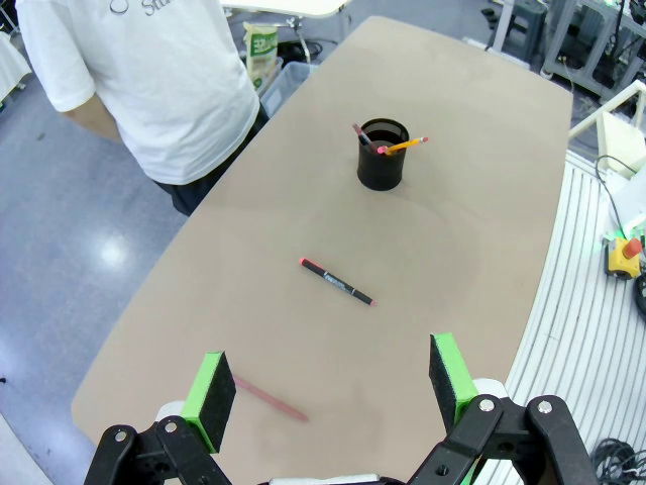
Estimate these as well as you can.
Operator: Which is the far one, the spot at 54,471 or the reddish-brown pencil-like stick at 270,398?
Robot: spot at 54,471
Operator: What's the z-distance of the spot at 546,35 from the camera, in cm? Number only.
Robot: 199.3
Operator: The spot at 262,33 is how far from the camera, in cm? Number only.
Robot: 165.2
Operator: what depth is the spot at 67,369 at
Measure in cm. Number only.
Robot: 143.9
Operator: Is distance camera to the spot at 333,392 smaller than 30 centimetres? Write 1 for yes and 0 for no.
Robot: 0
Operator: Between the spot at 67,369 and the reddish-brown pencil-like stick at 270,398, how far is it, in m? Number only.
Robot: 1.575
